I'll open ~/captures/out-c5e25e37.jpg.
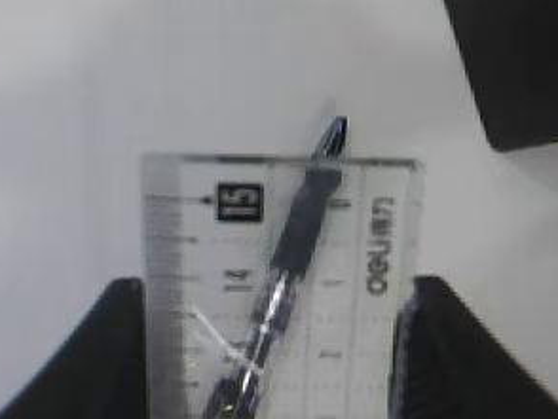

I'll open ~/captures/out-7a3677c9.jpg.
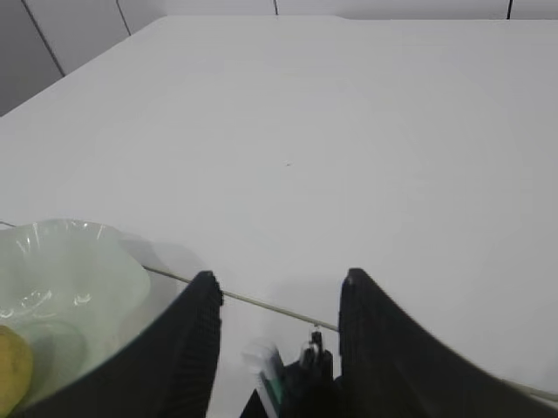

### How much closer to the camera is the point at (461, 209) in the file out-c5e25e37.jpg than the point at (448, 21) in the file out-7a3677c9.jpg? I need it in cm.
34.5cm

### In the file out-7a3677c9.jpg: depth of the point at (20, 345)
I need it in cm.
29.3cm

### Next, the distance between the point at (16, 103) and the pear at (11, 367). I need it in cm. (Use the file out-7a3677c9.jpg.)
112.5cm

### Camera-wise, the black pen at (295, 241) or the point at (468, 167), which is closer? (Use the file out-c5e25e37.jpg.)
the black pen at (295, 241)

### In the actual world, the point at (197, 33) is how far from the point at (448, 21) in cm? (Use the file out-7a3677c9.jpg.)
46.0cm

